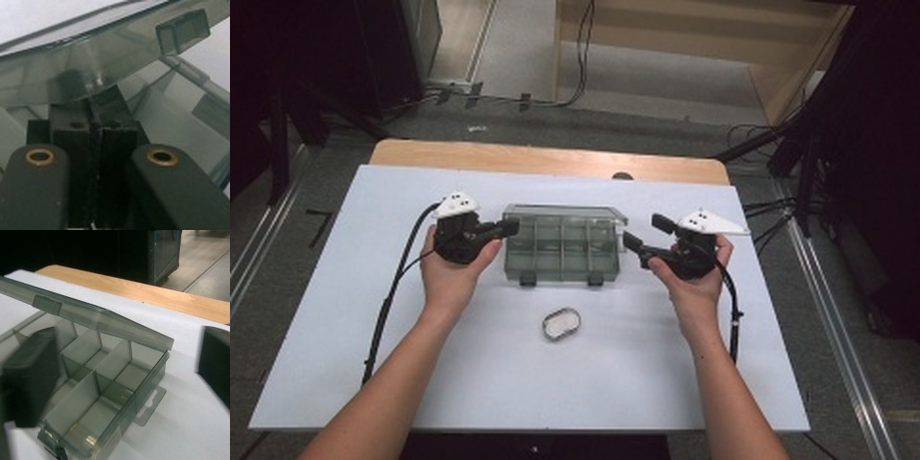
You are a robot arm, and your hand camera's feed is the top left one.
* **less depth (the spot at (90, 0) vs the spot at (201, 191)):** The spot at (201, 191)
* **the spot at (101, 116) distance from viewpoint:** 8 centimetres
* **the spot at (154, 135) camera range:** 24 centimetres
